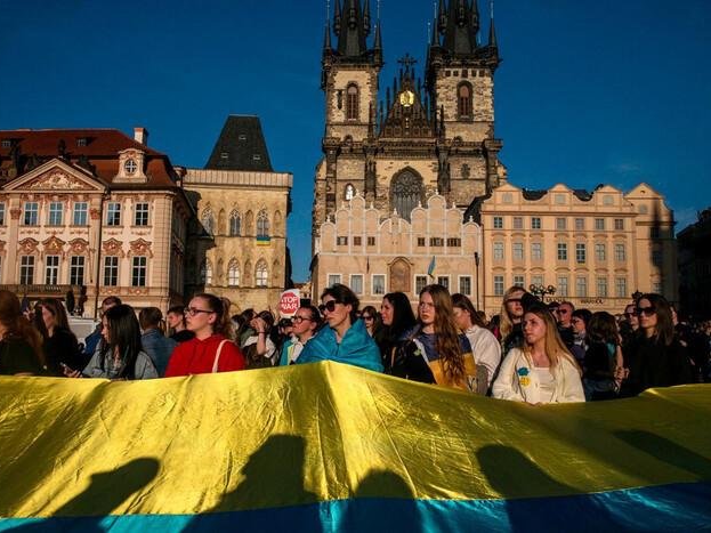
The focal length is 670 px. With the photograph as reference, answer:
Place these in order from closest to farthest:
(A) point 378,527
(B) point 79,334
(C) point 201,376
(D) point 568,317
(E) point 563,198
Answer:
(A) point 378,527 < (C) point 201,376 < (D) point 568,317 < (B) point 79,334 < (E) point 563,198

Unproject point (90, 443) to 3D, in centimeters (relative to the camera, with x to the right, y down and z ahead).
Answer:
(-166, 111, 419)

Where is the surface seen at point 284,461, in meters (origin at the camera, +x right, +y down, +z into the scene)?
(-0.41, 1.14, 3.91)

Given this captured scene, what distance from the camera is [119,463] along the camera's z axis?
4.01 m

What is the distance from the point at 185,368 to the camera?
5.02 metres

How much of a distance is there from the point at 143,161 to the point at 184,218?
6.21 meters

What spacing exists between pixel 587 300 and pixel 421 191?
65.9 ft

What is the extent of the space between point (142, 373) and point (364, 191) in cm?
5764

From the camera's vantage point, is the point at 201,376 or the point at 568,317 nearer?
the point at 201,376

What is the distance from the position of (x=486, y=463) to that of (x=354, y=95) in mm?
65011

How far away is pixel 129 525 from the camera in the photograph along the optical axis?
11.3 ft

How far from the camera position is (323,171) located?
64.1 m

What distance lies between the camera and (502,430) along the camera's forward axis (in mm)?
4421

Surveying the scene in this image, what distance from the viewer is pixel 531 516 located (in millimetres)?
3646

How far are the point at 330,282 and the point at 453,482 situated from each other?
4419 centimetres

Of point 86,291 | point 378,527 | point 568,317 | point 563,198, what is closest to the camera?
point 378,527

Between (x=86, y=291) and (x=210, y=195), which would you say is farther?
(x=210, y=195)

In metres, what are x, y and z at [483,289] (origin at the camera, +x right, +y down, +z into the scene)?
(9.42, 1.68, 48.94)

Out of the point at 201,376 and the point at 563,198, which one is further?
the point at 563,198

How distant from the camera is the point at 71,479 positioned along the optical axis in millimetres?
3854

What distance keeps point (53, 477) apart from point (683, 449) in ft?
13.6

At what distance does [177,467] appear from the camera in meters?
3.94

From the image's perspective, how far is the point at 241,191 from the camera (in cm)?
5362
